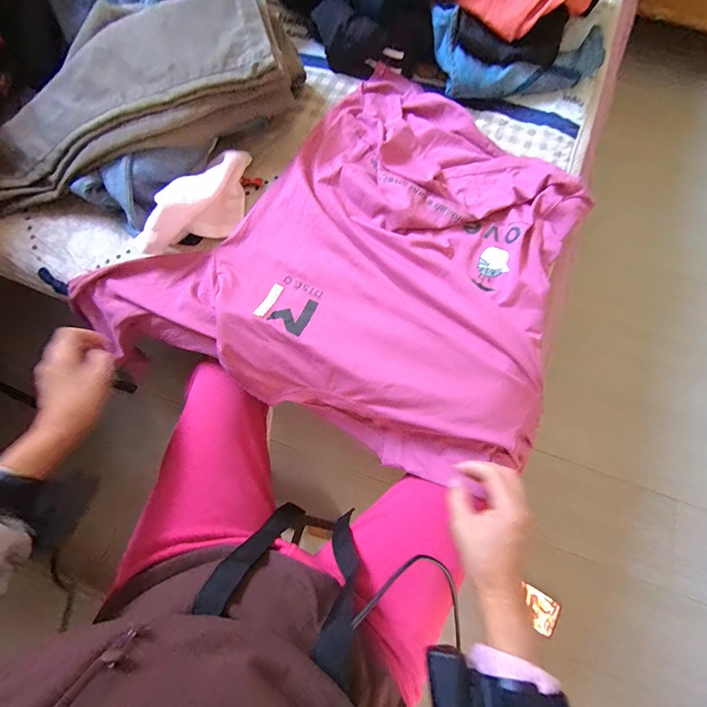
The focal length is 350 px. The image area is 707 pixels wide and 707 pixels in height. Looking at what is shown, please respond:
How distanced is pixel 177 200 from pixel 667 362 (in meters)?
1.427

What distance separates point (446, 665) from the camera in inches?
11.64

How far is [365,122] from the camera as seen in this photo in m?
0.527

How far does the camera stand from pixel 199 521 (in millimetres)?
425

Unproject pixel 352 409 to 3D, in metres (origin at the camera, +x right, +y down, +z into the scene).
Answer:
(-0.002, 0.073, 0.458)

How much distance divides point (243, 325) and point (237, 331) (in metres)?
0.011

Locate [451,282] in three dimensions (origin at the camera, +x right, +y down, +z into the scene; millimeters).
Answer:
(126, -91, 455)

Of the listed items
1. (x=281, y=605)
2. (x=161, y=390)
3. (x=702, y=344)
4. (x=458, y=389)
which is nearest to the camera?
(x=281, y=605)

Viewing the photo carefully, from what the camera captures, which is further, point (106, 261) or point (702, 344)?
point (702, 344)

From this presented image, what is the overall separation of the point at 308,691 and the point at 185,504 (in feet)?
0.804

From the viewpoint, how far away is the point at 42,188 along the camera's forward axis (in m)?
0.471

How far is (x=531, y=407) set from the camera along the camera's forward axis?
44.7 cm

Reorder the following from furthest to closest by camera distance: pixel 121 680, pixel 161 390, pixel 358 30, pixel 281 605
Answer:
pixel 161 390 > pixel 358 30 > pixel 281 605 > pixel 121 680

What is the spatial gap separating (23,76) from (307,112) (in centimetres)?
44.1

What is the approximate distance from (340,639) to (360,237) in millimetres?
439

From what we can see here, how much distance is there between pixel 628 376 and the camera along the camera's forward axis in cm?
122.0

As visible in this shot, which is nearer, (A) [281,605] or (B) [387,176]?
(A) [281,605]

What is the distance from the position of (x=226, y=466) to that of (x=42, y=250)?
1.240ft

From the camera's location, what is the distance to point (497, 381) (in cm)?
43.1

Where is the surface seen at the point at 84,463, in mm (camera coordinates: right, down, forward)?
(-661, 271, 868)

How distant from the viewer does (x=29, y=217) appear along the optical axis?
485mm

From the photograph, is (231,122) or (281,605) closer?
(281,605)

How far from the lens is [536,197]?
1.553 feet
